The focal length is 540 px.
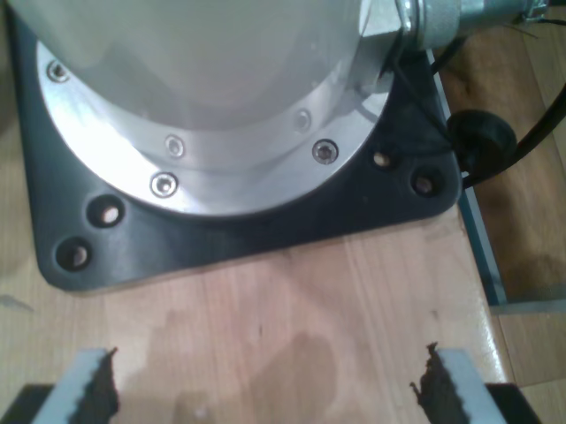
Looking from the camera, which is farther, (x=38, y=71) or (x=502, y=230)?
(x=502, y=230)

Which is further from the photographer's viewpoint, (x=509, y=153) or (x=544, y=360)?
(x=544, y=360)

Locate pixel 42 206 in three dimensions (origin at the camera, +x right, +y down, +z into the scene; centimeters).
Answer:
(-8.1, -0.3, 18.2)

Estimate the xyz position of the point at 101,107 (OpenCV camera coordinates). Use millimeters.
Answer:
(-55, -33, 164)

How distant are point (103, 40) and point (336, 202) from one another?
0.098m

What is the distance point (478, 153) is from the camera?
19.0 centimetres

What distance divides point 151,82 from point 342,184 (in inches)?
3.26

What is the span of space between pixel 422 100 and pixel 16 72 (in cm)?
14.0

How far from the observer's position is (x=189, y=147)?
165mm

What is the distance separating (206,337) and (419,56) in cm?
12.2

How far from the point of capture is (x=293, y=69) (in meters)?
0.132

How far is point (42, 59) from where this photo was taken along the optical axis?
182 mm

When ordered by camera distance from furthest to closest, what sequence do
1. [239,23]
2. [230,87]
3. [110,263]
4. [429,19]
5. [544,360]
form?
[544,360] → [110,263] → [429,19] → [230,87] → [239,23]

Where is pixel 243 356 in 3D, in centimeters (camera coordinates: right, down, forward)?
(-1.3, 4.7, 17.9)

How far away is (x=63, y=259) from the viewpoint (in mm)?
180

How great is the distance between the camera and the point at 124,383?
0.177 m

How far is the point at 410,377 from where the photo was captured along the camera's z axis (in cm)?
17.9

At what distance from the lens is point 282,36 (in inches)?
4.54

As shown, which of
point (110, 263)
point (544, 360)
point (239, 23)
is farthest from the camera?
point (544, 360)

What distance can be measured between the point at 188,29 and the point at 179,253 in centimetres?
9.2

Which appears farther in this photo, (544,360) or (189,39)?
(544,360)

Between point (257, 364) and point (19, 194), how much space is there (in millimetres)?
101

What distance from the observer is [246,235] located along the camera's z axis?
18.2 cm
